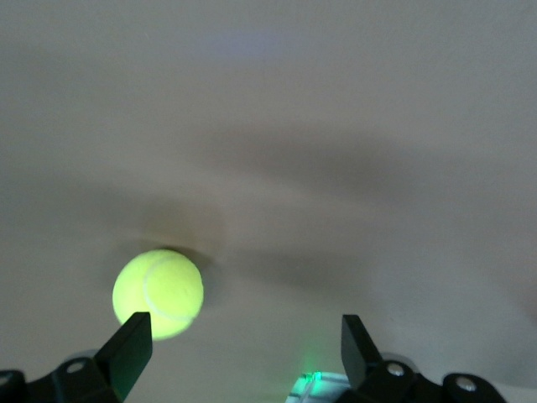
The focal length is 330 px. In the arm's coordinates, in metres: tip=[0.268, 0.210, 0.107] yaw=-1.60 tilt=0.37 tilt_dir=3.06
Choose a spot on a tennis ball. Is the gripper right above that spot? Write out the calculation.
Tennis ball: pixel (159, 283)
Going straight down, the gripper lands at: (257, 220)
Gap right in the picture ≈ -0.072 m
Gap up in the picture ≈ -0.034 m
Picture right, in the arm's axes = (cos(yaw), sin(yaw)) = (cos(-1.60), sin(-1.60)) = (-0.029, -1.000)
Picture up, in the arm's axes = (-sin(yaw), cos(yaw)) = (1.000, -0.029)
Move = gap right * picture right + gap up * picture up = -0.072 * (-0.029, -1.000) + (-0.034) * (1.000, -0.029) = (-0.032, 0.073) m
Goal = tip + move = (0.268, 0.210) + (-0.032, 0.073) = (0.236, 0.283) m
Length of the move = sqrt((-0.032)^2 + 0.073^2) = 0.080 m
Lined up (within 0.02 m)? 0.080 >= 0.02, so no
